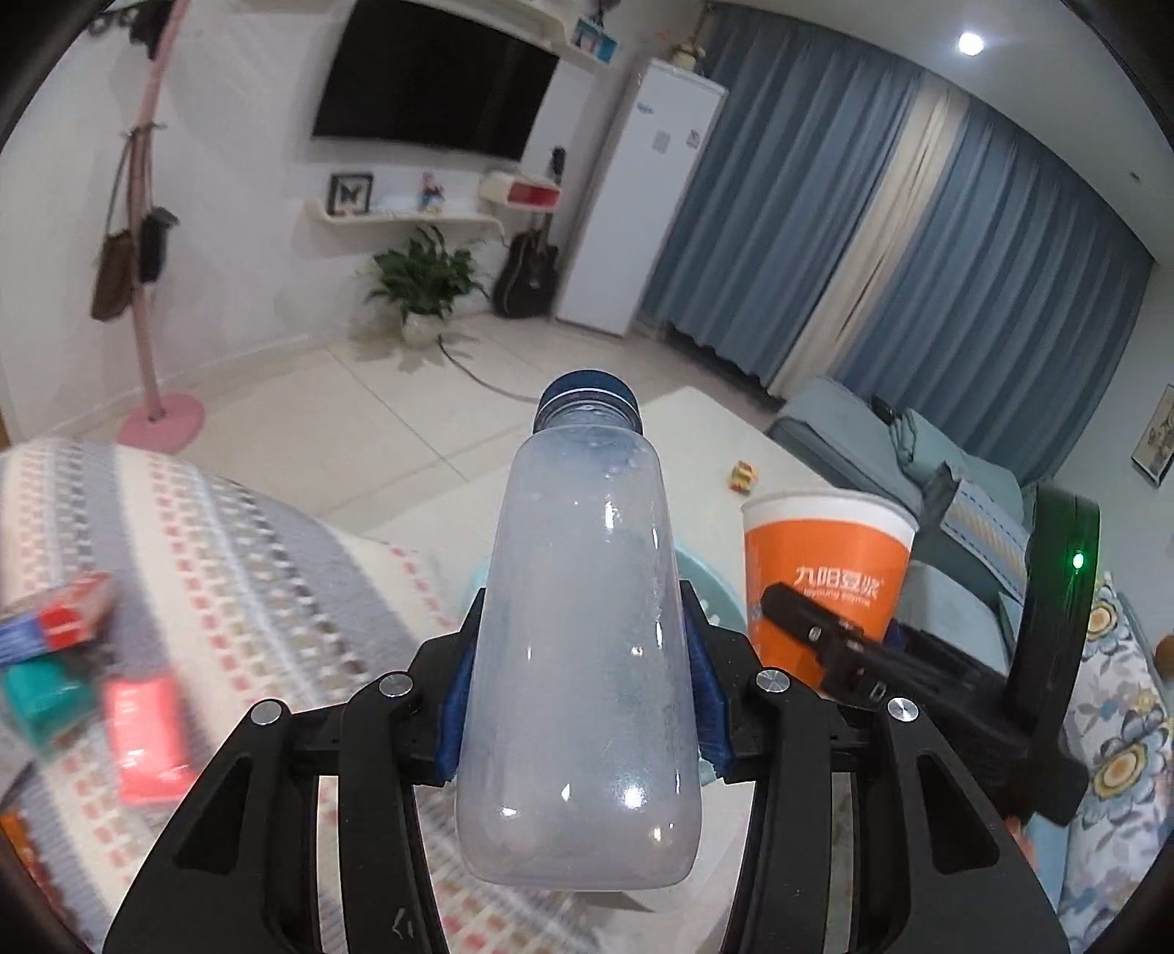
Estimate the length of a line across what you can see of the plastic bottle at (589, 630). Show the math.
Real size ≈ 4.4 cm
Edges: (479, 630), (685, 630)
Apparent size = 685 - 479 = 206 px
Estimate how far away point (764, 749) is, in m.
0.07
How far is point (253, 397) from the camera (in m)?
1.28
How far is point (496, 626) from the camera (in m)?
0.09
